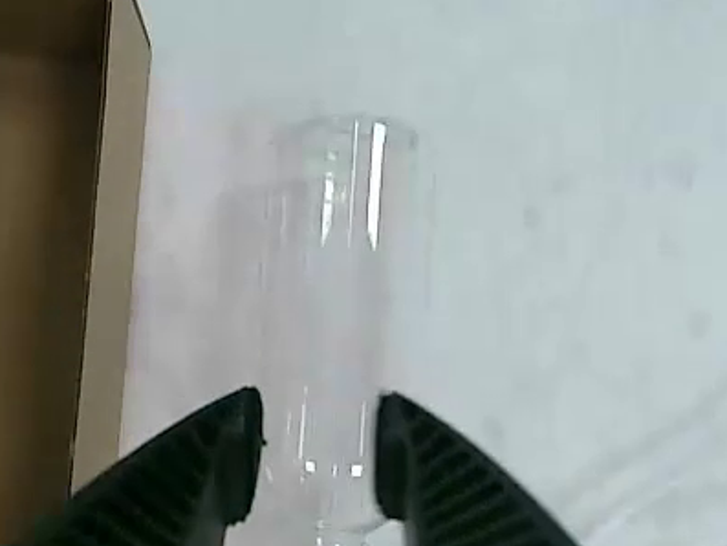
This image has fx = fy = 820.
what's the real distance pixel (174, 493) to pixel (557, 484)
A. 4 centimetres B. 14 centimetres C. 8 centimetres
B.
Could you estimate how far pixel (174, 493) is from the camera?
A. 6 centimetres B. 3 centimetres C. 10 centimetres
C.
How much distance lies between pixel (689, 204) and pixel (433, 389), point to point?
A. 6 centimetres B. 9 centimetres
B.
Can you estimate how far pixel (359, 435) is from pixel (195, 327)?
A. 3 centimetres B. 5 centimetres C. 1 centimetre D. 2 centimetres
B.
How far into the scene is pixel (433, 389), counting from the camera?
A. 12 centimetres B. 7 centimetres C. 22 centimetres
C.
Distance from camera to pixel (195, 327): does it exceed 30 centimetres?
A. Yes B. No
B.
